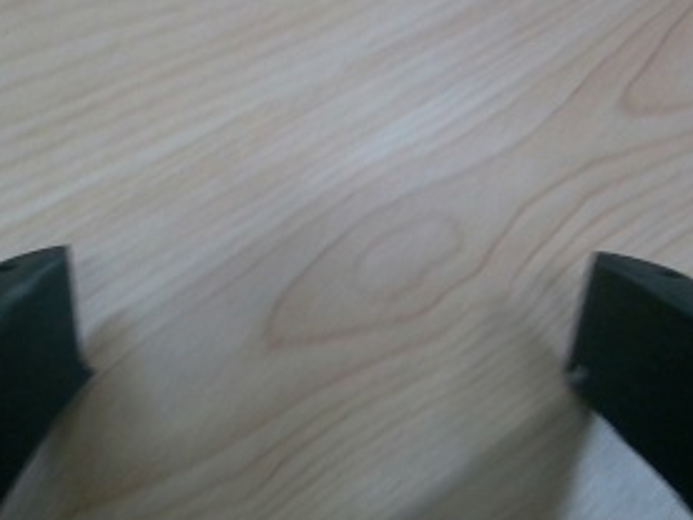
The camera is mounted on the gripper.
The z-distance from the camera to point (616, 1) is 0.156 m.
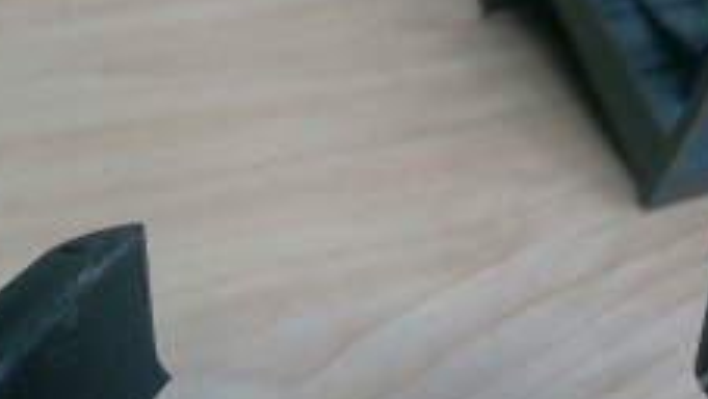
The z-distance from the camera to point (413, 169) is 0.181 m.
